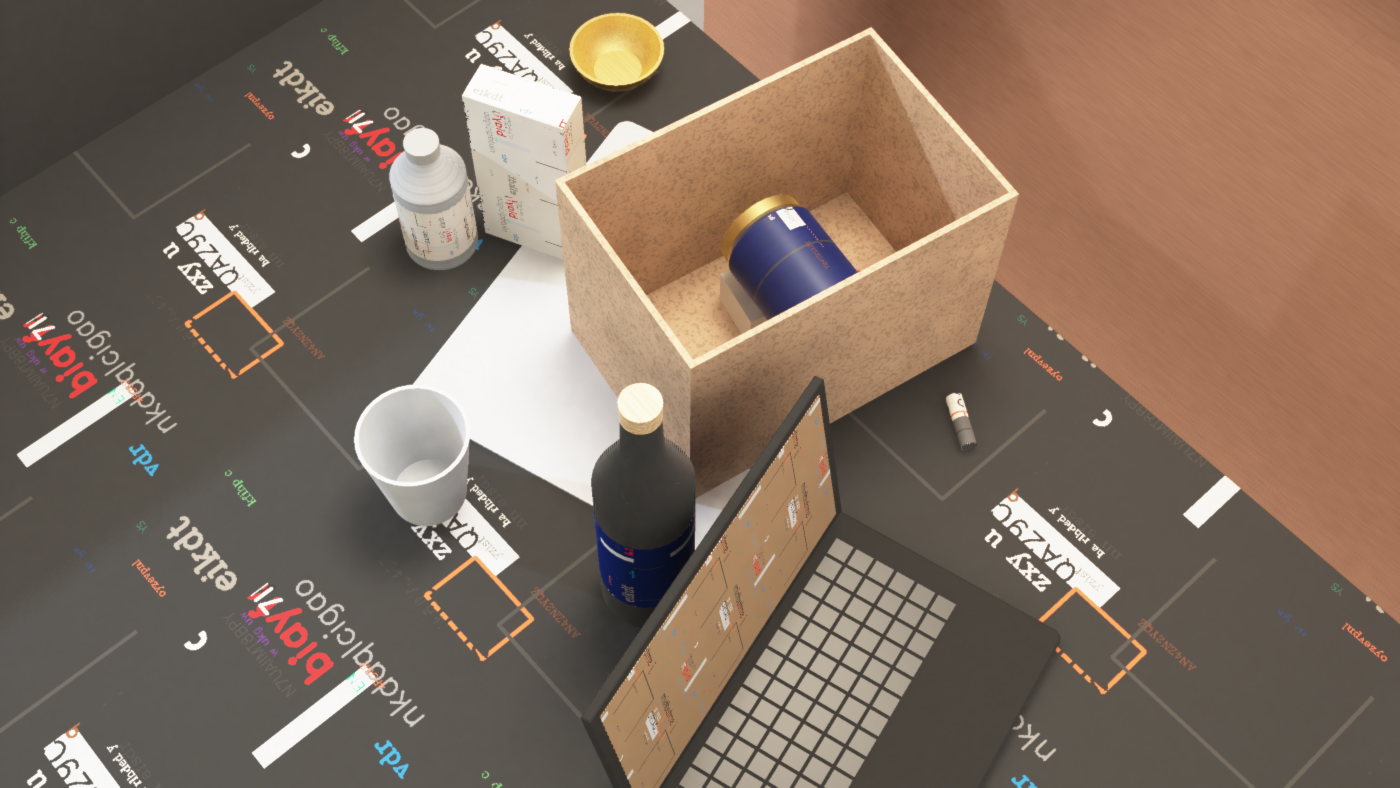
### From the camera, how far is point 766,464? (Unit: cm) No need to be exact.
121 centimeters

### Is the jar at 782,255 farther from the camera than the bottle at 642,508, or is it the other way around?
the jar

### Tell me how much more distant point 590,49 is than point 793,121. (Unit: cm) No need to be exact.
22 centimeters

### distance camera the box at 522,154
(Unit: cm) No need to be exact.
142 centimeters

